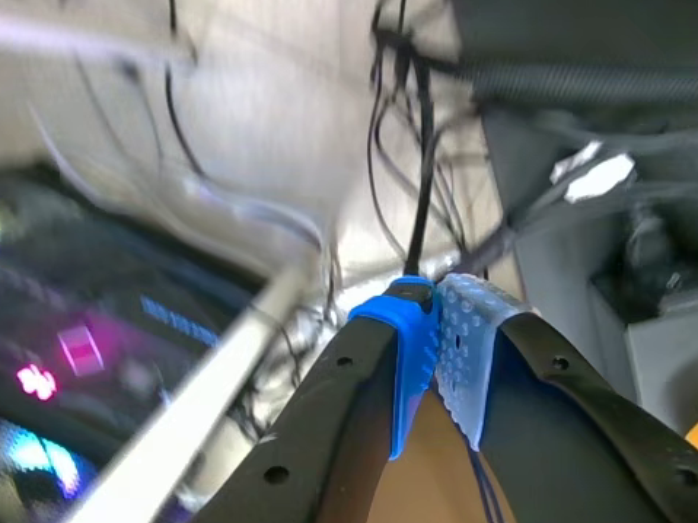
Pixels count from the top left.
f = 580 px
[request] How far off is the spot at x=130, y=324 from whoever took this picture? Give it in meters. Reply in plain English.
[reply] The distance from the camera to the spot at x=130, y=324 is 0.775 meters.
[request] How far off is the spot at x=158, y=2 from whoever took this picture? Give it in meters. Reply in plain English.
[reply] The distance from the camera to the spot at x=158, y=2 is 0.828 meters.
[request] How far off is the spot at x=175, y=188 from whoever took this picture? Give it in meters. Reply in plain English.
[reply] The distance from the camera to the spot at x=175, y=188 is 0.901 meters.
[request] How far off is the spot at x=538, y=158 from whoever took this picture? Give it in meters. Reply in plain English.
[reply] The distance from the camera to the spot at x=538, y=158 is 0.336 meters.
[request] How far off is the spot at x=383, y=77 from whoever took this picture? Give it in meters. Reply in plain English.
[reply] The distance from the camera to the spot at x=383, y=77 is 0.804 meters.
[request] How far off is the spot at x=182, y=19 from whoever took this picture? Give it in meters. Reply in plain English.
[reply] The distance from the camera to the spot at x=182, y=19 is 0.828 meters.
